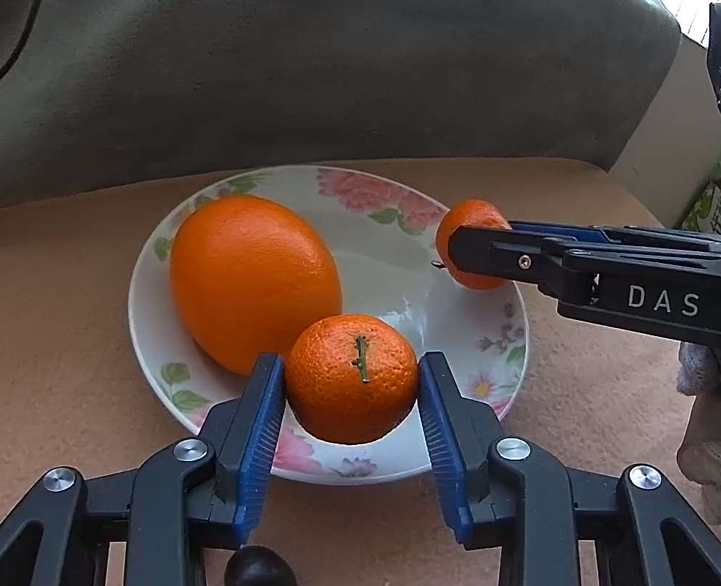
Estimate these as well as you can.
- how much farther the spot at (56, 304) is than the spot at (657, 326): 85 mm
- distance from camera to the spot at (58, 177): 197 mm
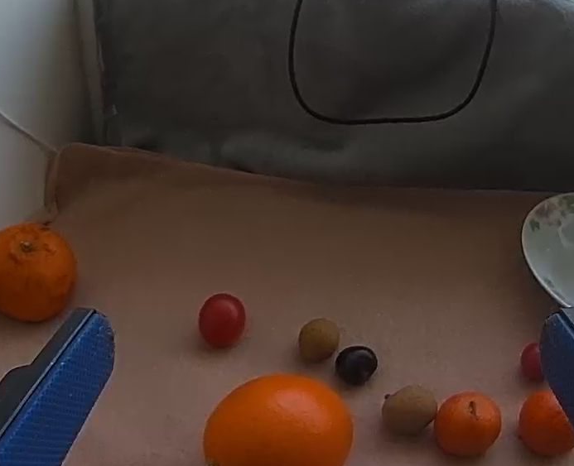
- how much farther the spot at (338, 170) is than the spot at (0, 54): 114 mm
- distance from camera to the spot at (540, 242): 366 mm
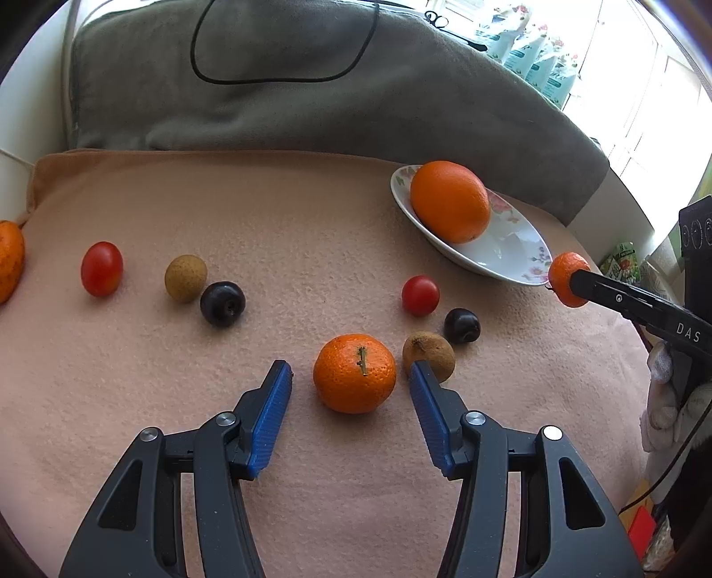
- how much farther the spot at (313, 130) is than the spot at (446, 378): 98 mm
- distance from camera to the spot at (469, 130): 259 mm
